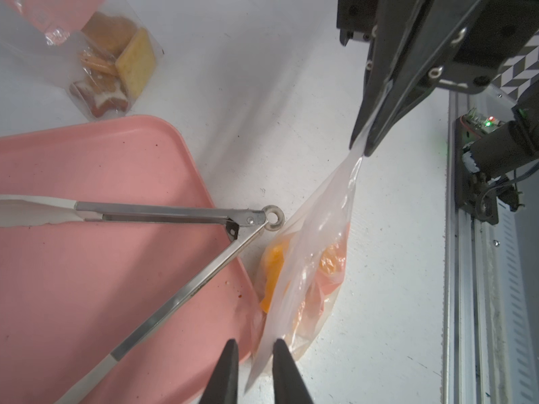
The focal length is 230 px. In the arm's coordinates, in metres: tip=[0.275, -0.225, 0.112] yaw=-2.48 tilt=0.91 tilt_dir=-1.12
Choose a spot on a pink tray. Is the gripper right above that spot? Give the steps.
Pink tray: pixel (23, 302)
Going straight down, the gripper lands at: (211, 331)
Gap right in the image ≈ -0.126 m
Gap up in the image ≈ 0.018 m
Image right, in the arm's axes = (cos(yaw), sin(yaw)) = (cos(-2.48), sin(-2.48)) = (-0.789, -0.614)
Image up, in the arm's axes = (-sin(yaw), cos(yaw)) = (0.614, -0.789)
Move = gap right × image right + gap up × image up = -0.126 × (-0.789, -0.614) + 0.018 × (0.614, -0.789) = (0.110, 0.063) m
Target = tip + move = (0.275, -0.225) + (0.110, 0.063) = (0.385, -0.162) m
Distance to move = √(0.110² + 0.063²) = 0.127 m
Lined up (within 0.02 m)? 0.127 ≥ 0.02, so no
